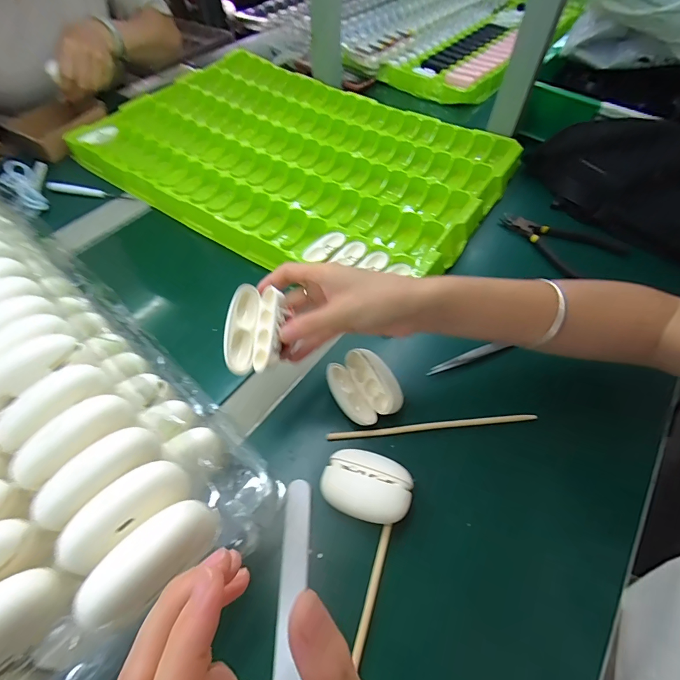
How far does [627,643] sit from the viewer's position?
0.832ft

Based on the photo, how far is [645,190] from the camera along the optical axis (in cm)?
46.0

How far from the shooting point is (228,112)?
0.64m

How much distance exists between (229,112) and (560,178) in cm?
53.7

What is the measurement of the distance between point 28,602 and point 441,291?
297 mm

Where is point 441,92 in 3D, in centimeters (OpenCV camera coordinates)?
(19.2, -46.9, 70.5)

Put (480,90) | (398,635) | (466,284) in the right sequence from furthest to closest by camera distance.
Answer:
(480,90)
(398,635)
(466,284)

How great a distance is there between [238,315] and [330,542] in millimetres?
189

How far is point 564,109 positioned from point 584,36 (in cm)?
15.4

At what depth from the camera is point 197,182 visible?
1.785 feet

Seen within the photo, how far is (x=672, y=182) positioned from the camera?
453 mm

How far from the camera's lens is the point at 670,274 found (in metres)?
0.45

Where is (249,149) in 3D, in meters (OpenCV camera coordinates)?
(-0.137, -0.290, 0.568)

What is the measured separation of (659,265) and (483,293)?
34.0 centimetres

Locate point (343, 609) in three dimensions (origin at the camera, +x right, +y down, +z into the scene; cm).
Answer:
(0.2, 19.0, 26.3)

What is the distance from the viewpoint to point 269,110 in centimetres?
68.1

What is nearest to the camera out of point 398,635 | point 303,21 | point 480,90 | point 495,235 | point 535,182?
point 398,635

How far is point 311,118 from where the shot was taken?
0.64m

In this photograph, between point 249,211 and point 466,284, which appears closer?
point 466,284

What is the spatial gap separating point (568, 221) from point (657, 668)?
470mm

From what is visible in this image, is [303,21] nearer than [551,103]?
No

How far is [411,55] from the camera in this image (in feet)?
2.54
